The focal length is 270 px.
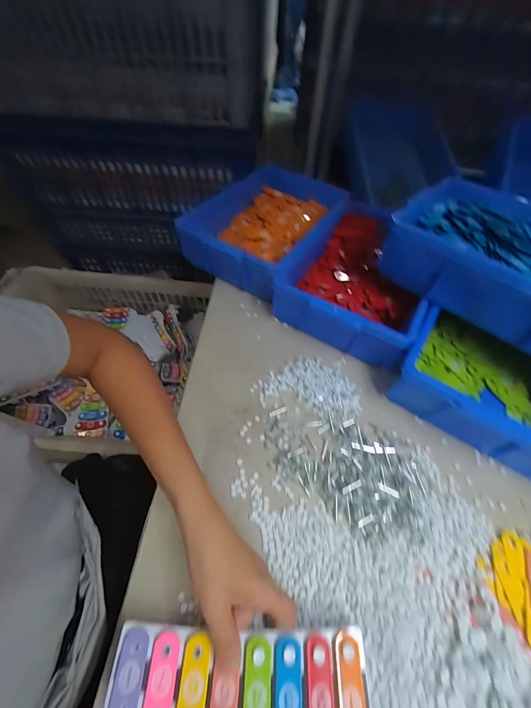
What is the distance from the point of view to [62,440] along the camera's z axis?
2.154 feet

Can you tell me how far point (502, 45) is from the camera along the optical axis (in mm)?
837

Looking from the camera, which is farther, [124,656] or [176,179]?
[176,179]

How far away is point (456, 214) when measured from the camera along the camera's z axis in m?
0.484

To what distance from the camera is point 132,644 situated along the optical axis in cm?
24.7

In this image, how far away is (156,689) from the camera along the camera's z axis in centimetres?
23.3

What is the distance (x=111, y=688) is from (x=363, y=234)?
726mm

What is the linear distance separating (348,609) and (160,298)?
1024mm

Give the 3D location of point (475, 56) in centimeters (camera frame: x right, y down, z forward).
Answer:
(66.2, -93.8, 86.3)

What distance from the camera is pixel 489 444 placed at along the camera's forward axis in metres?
0.376

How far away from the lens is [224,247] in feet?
1.655

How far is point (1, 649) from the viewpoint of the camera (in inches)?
8.73

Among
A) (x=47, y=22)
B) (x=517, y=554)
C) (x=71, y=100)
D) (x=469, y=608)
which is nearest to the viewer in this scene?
(x=469, y=608)

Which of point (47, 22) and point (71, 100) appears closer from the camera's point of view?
point (47, 22)

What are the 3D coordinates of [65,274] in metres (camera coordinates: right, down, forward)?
(-0.732, -0.290, 1.002)

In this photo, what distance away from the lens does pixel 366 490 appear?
1.149 ft

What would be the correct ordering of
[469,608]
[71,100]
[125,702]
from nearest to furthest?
[125,702], [469,608], [71,100]

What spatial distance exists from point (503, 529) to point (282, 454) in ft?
0.957

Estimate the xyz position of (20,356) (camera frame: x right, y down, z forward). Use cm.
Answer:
(-22.9, 0.2, 25.6)

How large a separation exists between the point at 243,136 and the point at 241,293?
0.437 metres

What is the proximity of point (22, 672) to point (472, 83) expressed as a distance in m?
1.655

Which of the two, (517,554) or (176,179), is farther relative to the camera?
(176,179)

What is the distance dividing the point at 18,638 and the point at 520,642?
0.484 metres
